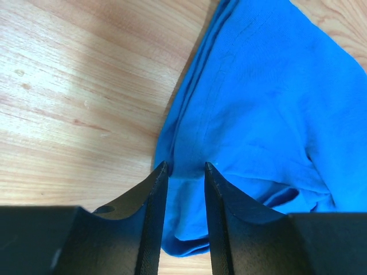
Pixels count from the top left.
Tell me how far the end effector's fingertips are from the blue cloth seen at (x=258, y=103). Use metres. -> 0.069
